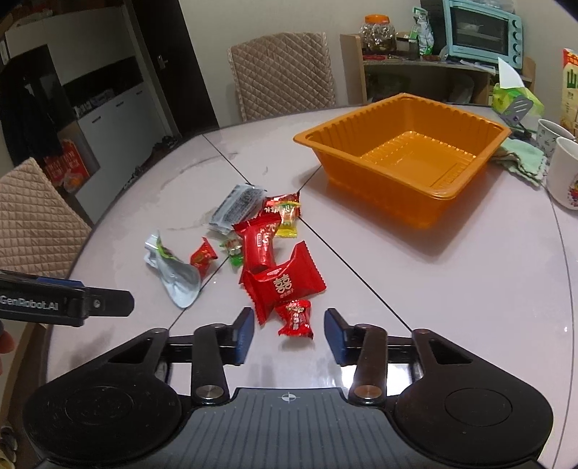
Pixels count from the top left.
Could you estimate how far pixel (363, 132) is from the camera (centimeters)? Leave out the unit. 37.5
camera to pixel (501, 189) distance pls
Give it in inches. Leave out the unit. 11.2
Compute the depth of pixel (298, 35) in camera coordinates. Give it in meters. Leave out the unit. 0.870
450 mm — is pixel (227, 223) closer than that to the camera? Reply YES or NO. YES
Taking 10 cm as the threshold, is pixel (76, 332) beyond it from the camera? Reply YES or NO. YES
